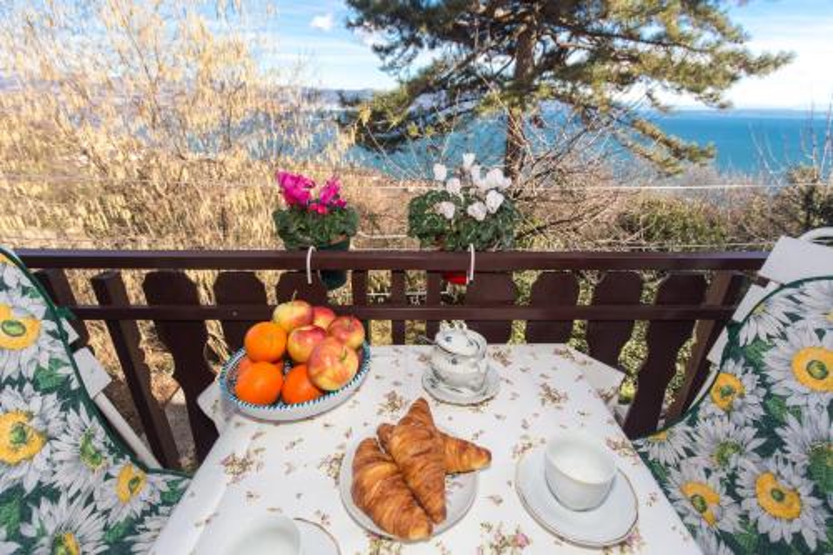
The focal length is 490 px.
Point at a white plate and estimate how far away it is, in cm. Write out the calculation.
Position in the image: (292, 409)
Edge pixels: (225, 397), (357, 389)
Span in pixels = sqrt((357 - 225)^2 + (397 - 389)^2) = 132 px
True span ≈ 21.5 cm
Depth = focal length * true span / span in pixels = 490 * 21.5 / 132 = 79.8 cm
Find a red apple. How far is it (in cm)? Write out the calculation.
Position in the image: (332, 364)
Edge pixels: (319, 387), (344, 344)
Span in pixels = sqrt((344 - 319)^2 + (387 - 344)^2) = 50 px
True span ≈ 8.2 cm
Depth = focal length * true span / span in pixels = 490 * 8.2 / 50 = 80.4 cm
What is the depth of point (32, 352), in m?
0.78
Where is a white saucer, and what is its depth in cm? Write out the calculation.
Position in the image: (452, 497)
Edge pixels: (340, 492), (473, 502)
Span in pixels = sqrt((473 - 340)^2 + (502 - 492)^2) = 133 px
True span ≈ 18.4 cm
Depth = focal length * true span / span in pixels = 490 * 18.4 / 133 = 67.8 cm
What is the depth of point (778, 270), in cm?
97.0
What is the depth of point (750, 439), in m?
0.83
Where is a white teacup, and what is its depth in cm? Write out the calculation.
Position in the image: (265, 537)
Edge pixels: (229, 542), (300, 534)
Span in pixels = sqrt((300 - 229)^2 + (542 - 534)^2) = 71 px
True span ≈ 8.4 cm
Depth = focal length * true span / span in pixels = 490 * 8.4 / 71 = 58.0 cm
